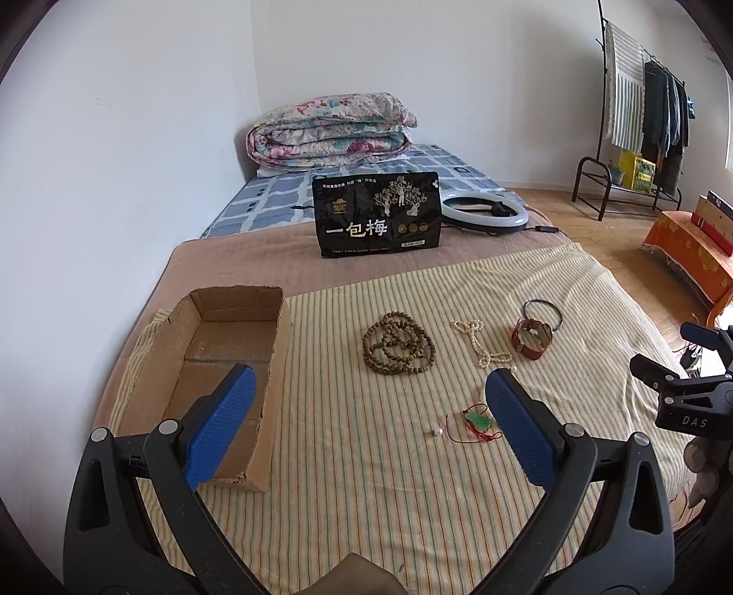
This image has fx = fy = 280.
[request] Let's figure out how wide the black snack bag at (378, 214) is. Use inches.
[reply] ~5.9 in
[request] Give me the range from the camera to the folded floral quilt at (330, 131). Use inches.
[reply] ~42.2 in
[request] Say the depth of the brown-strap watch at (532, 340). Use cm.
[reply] ~34.7 cm
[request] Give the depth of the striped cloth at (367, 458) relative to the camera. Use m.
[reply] ~0.248 m
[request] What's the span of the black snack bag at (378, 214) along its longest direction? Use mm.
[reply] ~239 mm
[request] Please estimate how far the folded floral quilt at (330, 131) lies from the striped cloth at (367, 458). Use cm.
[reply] ~119.1 cm
